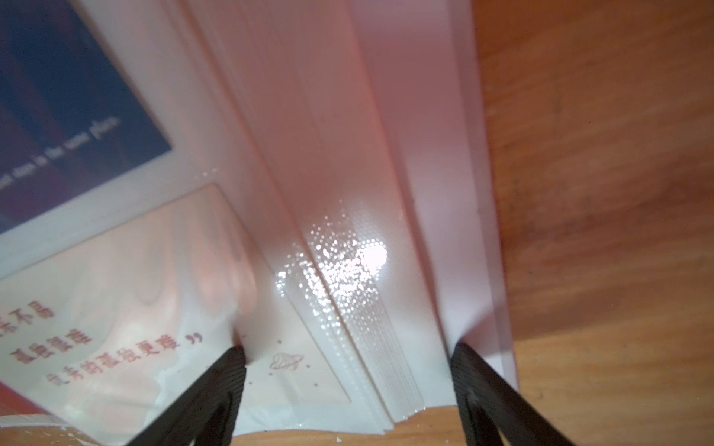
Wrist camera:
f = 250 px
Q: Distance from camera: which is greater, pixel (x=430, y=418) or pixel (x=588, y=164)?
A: pixel (x=430, y=418)
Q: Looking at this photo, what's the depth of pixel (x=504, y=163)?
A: about 6.3cm
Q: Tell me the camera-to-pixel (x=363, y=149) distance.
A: about 6.6cm
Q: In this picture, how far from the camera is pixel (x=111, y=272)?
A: about 8.3cm
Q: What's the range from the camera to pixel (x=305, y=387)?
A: about 11.2cm
